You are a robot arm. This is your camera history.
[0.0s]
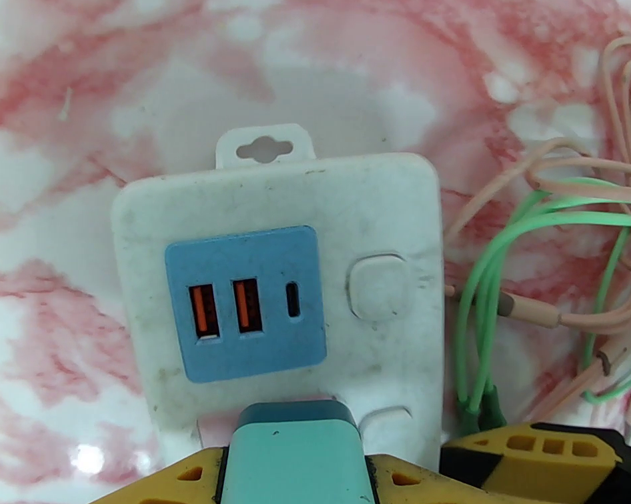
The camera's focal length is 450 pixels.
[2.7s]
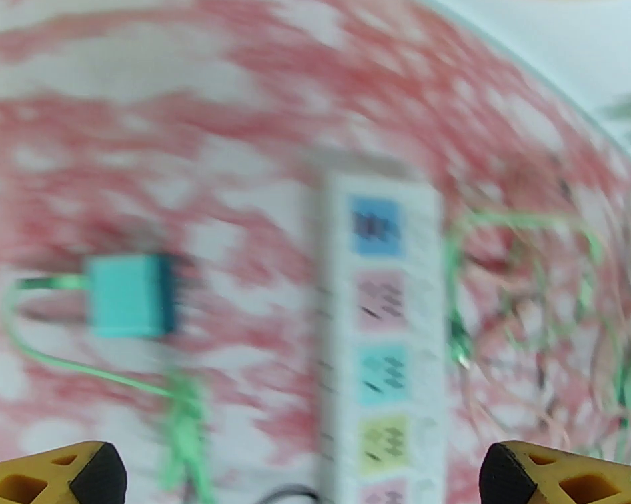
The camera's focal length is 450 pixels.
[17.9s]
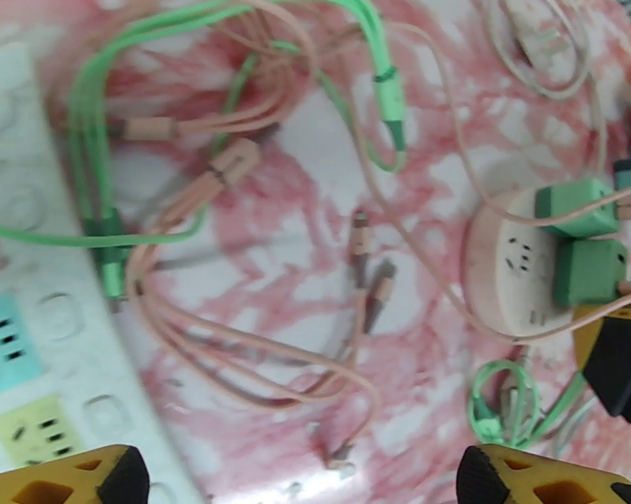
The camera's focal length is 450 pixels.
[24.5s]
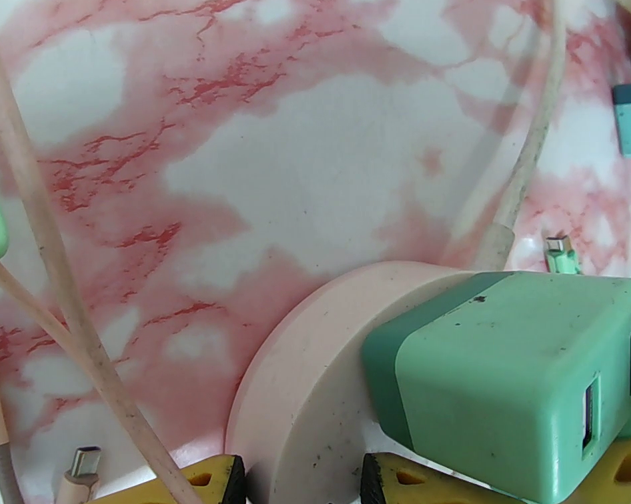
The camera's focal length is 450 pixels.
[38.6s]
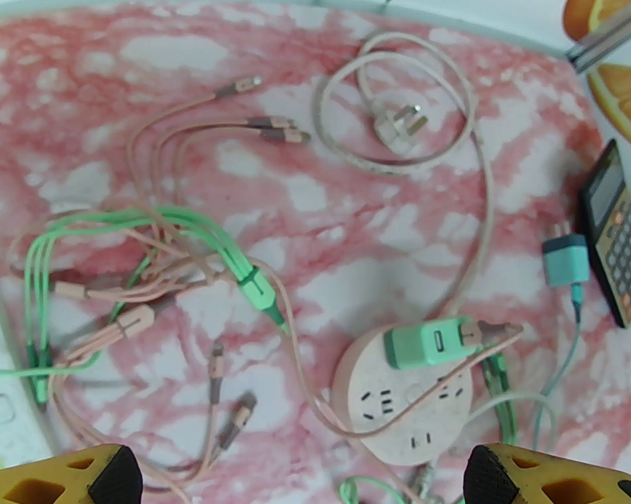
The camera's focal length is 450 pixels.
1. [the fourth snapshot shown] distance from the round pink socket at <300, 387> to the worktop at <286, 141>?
About 5.9 centimetres apart.
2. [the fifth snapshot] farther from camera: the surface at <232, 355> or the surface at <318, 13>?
The surface at <318, 13>, by depth.
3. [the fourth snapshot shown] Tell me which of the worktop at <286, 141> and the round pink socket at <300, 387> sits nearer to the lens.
Pretty sure it's the round pink socket.
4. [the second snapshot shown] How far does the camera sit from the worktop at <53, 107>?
The depth is 21.7 centimetres.
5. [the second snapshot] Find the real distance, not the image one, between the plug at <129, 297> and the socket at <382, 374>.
Approximately 14.1 centimetres.
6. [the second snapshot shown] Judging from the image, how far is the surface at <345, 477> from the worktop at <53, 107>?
Around 26.9 centimetres, point to point.
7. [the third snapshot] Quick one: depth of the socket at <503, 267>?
It's roughly 23.9 centimetres from the lens.
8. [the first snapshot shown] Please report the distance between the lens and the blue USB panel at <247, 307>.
It's 9.9 centimetres away.
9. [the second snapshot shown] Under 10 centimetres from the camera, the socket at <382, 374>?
no
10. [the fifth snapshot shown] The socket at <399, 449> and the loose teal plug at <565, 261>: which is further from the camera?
The loose teal plug is further away.
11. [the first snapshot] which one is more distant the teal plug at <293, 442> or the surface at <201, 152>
Farther: the surface at <201, 152>
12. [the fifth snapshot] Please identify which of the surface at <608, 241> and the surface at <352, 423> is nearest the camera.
The surface at <352, 423> is closer to the camera.
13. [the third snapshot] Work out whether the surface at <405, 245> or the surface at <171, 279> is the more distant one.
The surface at <405, 245> is the more distant one.
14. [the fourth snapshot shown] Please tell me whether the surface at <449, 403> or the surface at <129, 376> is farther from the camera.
That would be the surface at <129, 376>.
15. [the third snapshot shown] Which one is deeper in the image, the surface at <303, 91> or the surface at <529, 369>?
The surface at <529, 369>.
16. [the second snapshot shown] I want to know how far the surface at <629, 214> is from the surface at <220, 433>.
Just about 52.6 centimetres.
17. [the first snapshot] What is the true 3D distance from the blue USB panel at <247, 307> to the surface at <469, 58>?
The distance is about 10.8 centimetres.
